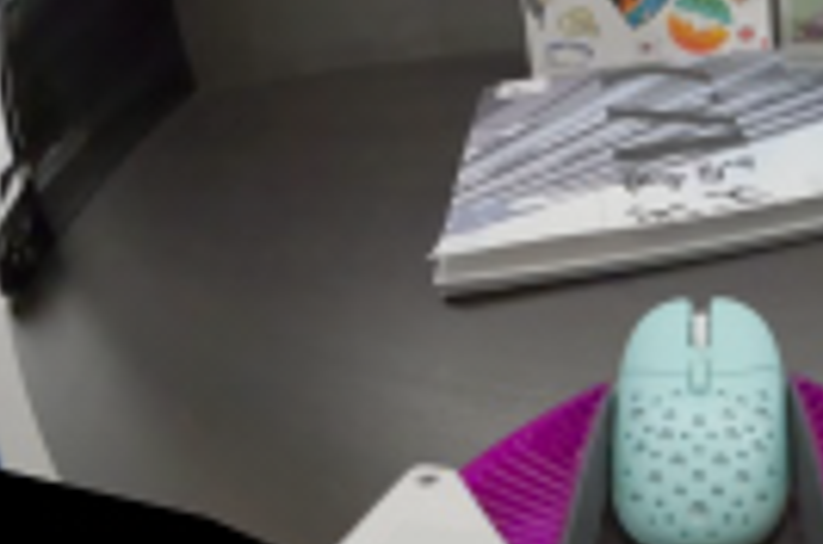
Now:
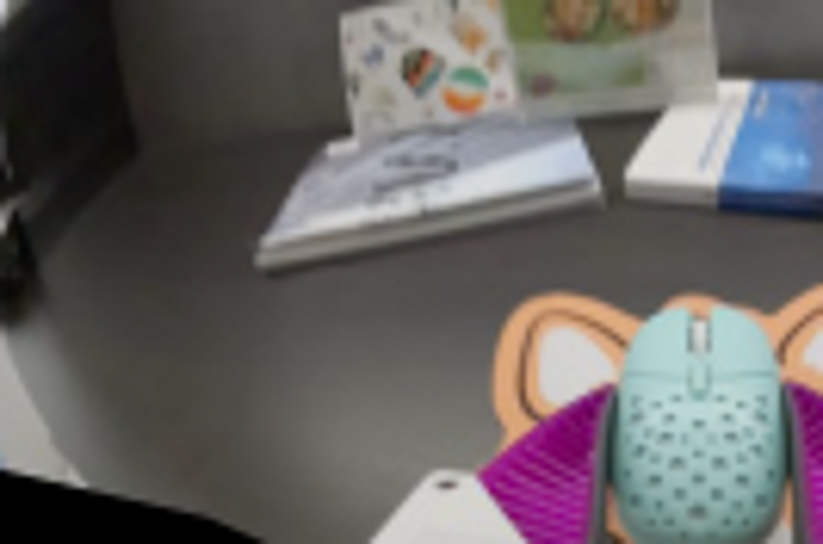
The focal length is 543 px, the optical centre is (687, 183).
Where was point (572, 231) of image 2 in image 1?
out of view
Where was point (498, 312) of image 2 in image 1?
out of view
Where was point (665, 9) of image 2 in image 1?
out of view
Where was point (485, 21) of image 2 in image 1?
out of view
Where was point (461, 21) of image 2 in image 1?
out of view
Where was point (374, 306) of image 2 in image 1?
hidden
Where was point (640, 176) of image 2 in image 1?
out of view
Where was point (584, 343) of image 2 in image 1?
out of view
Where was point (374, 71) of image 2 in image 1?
out of view
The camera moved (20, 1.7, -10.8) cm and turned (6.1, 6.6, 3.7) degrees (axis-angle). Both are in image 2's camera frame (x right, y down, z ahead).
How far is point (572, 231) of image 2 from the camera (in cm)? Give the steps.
In image 1: out of view, so can't triangulate
Depth by eye ≈ 38.3 cm
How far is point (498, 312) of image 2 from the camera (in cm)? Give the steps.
In image 1: out of view, so can't triangulate
Depth by eye ≈ 30.9 cm
